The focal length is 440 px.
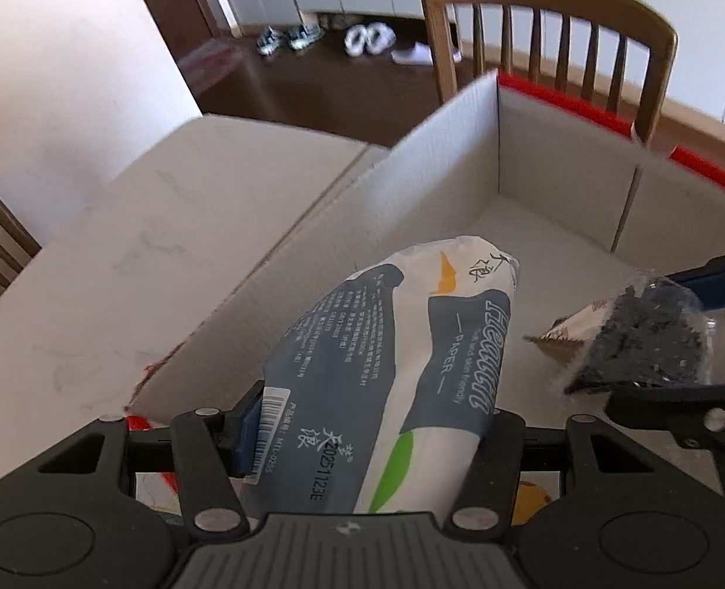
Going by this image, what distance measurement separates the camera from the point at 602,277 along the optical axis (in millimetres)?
258

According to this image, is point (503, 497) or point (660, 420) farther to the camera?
point (660, 420)

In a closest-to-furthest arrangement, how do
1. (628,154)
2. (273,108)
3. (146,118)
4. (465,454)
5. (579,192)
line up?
(465,454)
(628,154)
(579,192)
(146,118)
(273,108)

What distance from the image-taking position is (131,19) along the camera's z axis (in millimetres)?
860

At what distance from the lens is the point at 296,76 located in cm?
202.2

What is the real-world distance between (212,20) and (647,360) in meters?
3.224

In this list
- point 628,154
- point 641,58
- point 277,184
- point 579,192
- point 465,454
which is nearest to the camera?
point 465,454

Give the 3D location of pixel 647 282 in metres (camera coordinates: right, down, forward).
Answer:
(0.096, -0.004, 0.125)

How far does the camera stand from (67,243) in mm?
410

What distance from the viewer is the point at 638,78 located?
131.4 cm

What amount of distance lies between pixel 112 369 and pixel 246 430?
0.885 feet

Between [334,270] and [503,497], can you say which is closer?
[503,497]

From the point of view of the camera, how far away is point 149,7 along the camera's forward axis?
6.872ft

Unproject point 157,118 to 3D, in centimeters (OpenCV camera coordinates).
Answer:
(-57.8, -49.7, 107.8)

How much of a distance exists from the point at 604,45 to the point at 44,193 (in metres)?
1.854

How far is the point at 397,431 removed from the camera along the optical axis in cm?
8.6

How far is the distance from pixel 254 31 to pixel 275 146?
8.739 feet

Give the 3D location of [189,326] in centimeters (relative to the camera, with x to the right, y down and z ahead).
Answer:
(-13.0, 2.5, 31.3)

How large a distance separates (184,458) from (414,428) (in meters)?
0.046

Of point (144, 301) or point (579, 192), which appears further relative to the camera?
point (144, 301)

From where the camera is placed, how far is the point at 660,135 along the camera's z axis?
1322 millimetres

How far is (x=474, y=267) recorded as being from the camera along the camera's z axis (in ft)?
0.386

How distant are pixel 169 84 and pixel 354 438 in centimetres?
127.0
